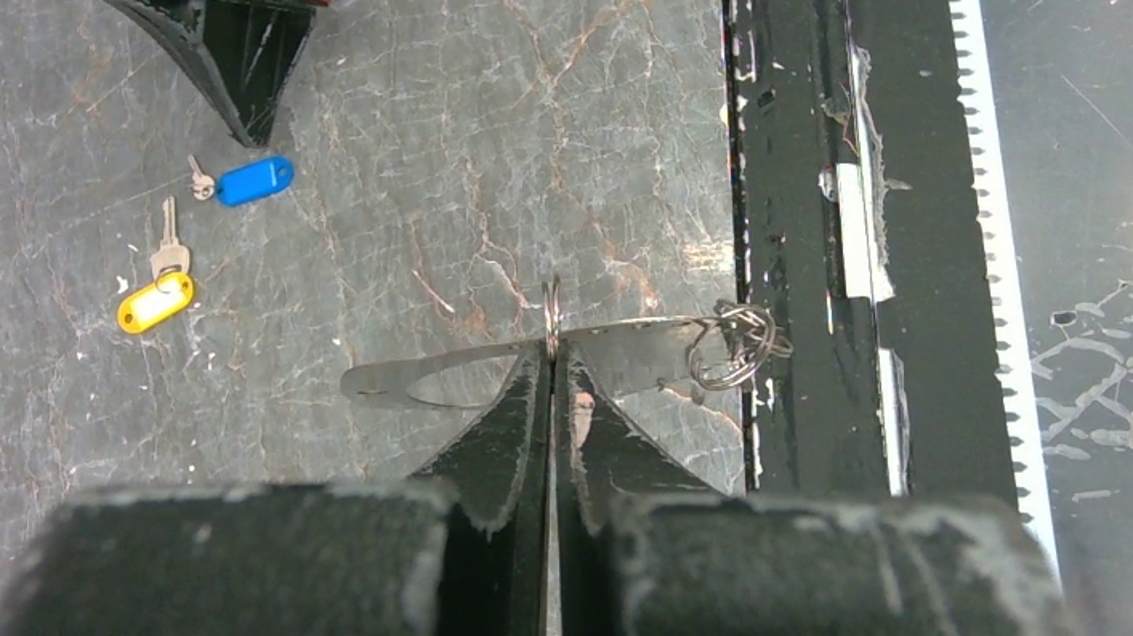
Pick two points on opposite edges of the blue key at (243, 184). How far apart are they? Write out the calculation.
Physical size ≈ 4.8 cm
Endpoints: (216, 194), (293, 168)
Size in pixels = √((293 - 216)² + (194 - 168)²) = 81 px
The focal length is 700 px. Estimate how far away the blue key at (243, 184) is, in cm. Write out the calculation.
Distance from the camera = focal length × physical size / size in pixels = 700 × 4.8 / 81 = 41.5 cm
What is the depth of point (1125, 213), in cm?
32.6
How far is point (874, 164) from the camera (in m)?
0.350
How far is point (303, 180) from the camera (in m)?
0.399
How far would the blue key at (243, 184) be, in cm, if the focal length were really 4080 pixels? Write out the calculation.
Distance from the camera = focal length × physical size / size in pixels = 4080 × 4.8 / 81 = 241.8 cm
